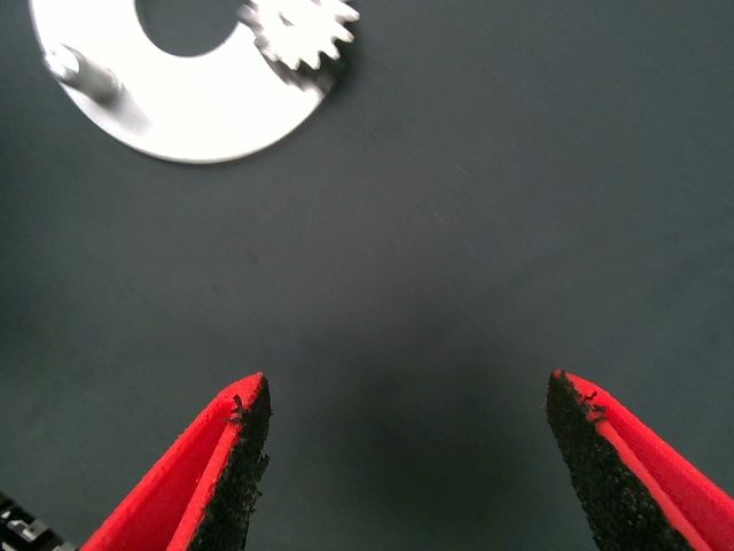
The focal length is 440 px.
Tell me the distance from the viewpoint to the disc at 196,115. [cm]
The depth is 18.6 cm.
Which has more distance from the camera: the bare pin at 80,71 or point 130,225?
My answer is point 130,225.
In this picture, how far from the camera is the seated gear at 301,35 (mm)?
173 mm or so.
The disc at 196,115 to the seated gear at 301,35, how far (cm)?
I get 5.5 cm.
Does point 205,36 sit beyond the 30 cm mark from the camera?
No
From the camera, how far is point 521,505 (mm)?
Its depth is about 209 mm.
